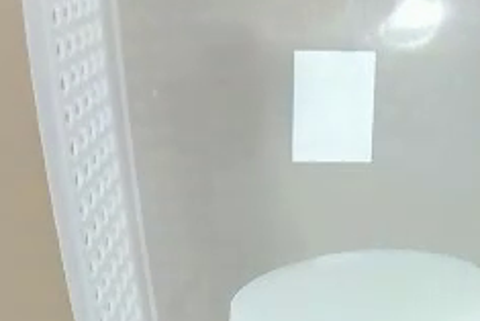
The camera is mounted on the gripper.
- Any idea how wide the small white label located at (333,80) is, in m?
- 0.034 m.
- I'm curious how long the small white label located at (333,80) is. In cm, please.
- 4.9 cm.
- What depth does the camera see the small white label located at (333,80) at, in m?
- 0.316 m.
